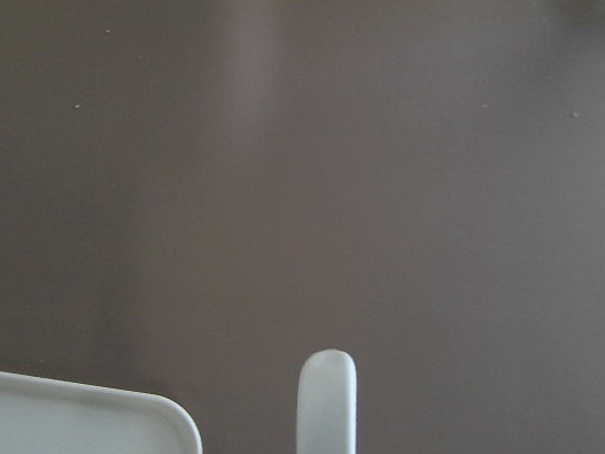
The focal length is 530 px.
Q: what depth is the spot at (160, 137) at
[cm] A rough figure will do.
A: 34 cm
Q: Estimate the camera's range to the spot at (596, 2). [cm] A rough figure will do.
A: 43 cm
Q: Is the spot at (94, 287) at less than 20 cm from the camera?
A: no
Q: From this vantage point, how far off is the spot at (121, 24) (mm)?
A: 358 mm
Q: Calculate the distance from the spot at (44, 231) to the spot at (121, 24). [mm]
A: 148 mm
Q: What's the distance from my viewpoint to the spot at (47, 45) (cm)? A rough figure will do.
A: 35 cm
